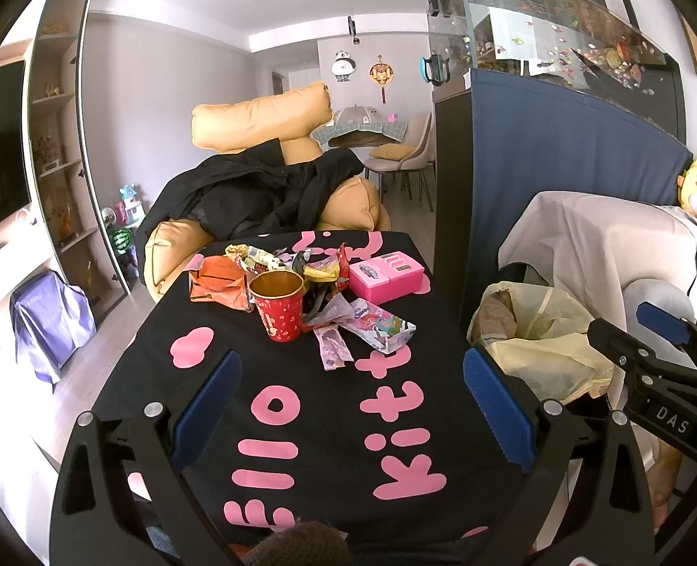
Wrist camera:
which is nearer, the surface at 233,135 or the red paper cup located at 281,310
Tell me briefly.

The red paper cup located at 281,310 sits closer.

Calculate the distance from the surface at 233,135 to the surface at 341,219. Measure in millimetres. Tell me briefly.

Somewhere around 708 mm.

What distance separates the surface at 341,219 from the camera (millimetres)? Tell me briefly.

Estimated at 747 mm.

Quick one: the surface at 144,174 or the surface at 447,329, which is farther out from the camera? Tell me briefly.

Farther: the surface at 144,174

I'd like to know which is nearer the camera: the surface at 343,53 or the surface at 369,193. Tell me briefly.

It looks like the surface at 369,193 is nearer.

